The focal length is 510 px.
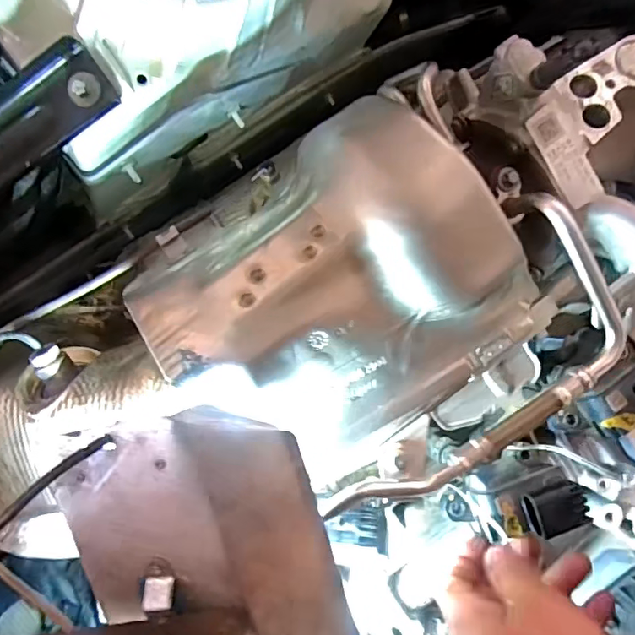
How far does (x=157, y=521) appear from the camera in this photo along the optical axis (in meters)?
0.262

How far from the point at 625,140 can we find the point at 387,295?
197 mm

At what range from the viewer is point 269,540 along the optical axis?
26.6 cm

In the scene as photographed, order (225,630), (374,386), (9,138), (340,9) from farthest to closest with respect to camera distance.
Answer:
(340,9) → (9,138) → (374,386) → (225,630)

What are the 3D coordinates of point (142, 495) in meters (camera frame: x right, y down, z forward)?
(-0.089, 0.090, 0.262)

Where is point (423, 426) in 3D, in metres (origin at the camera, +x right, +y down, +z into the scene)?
(0.060, 0.062, 0.292)

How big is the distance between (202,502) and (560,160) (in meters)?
0.264

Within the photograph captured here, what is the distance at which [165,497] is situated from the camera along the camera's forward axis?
0.257 meters

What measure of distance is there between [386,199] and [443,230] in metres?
0.034

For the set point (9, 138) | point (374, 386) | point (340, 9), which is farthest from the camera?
point (340, 9)

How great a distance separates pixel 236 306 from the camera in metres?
0.283

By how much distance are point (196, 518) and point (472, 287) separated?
187 millimetres

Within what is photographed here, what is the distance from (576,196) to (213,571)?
0.281 m

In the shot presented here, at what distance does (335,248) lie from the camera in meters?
0.275

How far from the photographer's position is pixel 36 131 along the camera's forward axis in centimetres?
34.5

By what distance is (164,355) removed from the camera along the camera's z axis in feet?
0.938

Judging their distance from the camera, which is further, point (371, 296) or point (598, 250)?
point (598, 250)

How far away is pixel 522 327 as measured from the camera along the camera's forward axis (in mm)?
299

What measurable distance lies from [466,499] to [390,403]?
0.085m

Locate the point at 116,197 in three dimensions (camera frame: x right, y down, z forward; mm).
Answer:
(-193, -116, 494)

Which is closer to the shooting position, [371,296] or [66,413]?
[371,296]

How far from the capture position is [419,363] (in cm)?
29.0

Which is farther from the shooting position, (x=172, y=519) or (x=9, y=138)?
(x=9, y=138)
